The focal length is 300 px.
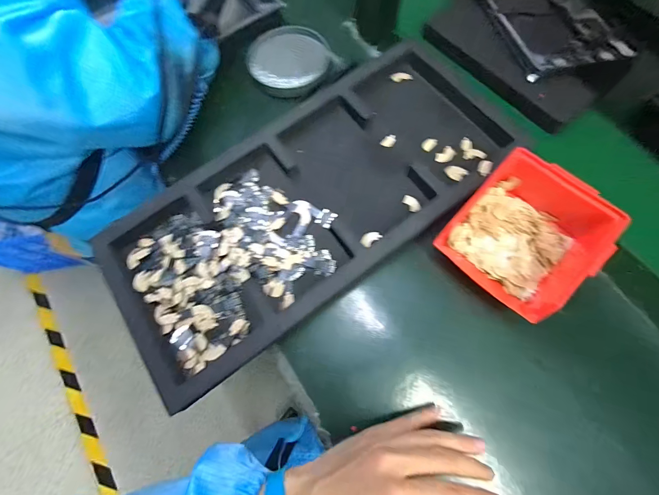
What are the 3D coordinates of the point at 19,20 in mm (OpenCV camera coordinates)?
(-258, -189, 252)

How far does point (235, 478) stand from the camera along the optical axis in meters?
0.270

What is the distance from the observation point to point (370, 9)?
0.401 meters

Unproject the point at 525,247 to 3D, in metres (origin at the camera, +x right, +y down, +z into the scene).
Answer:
(0.215, 0.000, 0.333)

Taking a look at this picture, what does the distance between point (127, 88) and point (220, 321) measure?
25.9 centimetres

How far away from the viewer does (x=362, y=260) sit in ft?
1.071

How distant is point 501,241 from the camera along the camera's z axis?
33.9 cm

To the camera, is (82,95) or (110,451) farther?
(110,451)

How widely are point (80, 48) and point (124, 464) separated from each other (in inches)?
42.79

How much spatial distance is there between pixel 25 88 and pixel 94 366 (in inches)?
40.64

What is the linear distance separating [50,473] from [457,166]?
1.358 metres

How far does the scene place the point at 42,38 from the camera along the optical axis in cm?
26.4

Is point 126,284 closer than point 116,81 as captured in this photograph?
No

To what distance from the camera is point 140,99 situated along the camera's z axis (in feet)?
1.048

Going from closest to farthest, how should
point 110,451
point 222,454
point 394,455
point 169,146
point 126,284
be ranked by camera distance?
point 394,455 < point 222,454 < point 126,284 < point 169,146 < point 110,451

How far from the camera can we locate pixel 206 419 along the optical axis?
915 mm

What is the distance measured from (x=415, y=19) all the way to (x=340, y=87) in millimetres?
170

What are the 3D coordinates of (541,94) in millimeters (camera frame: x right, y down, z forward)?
(279, -200, 399)

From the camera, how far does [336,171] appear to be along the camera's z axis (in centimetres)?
37.8

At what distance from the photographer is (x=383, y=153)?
1.256 feet

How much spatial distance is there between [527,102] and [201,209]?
44.7 centimetres

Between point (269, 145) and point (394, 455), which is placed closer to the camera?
point (394, 455)

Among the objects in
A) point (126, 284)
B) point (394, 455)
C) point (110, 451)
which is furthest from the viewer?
point (110, 451)
